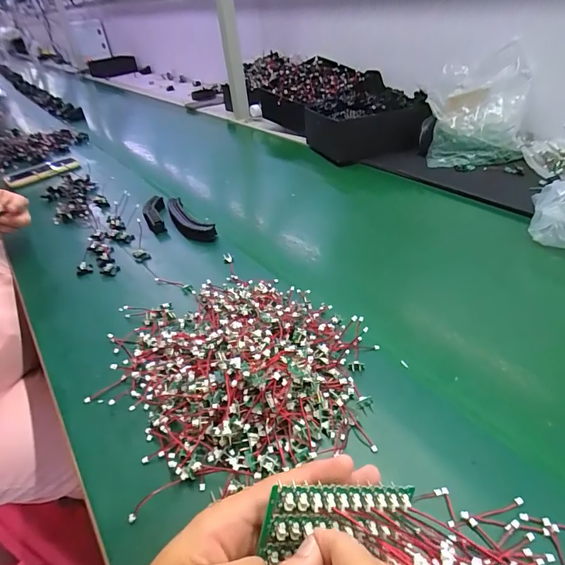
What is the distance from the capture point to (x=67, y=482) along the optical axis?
0.579 metres

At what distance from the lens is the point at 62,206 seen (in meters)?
0.819

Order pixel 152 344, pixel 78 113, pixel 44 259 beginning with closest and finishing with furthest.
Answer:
pixel 152 344 → pixel 44 259 → pixel 78 113

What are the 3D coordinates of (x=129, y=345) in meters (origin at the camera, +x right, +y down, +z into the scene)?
(-0.182, 0.075, 0.466)

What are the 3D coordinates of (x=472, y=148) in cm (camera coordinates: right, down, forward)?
(39.6, -27.9, 82.6)

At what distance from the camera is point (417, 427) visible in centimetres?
35.5

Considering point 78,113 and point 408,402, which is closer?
point 408,402

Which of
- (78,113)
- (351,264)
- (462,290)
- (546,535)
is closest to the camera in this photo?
(546,535)

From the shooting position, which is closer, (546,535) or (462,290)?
(546,535)

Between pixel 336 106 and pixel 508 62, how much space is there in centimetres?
38.0

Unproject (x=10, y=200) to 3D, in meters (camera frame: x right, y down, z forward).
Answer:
(-0.456, -0.138, 0.654)

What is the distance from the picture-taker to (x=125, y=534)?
1.001ft

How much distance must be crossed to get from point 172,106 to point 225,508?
1769 millimetres

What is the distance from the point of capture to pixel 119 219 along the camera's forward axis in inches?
28.53

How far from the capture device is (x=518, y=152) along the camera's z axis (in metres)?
0.817

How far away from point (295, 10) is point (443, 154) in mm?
897

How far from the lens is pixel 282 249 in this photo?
3.208ft

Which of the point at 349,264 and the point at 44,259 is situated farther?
the point at 349,264

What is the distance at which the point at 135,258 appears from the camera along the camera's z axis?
2.034ft

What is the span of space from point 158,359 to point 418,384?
273mm

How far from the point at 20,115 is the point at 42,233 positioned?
1928mm

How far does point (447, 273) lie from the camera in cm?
79.7

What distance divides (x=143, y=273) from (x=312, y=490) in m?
0.474
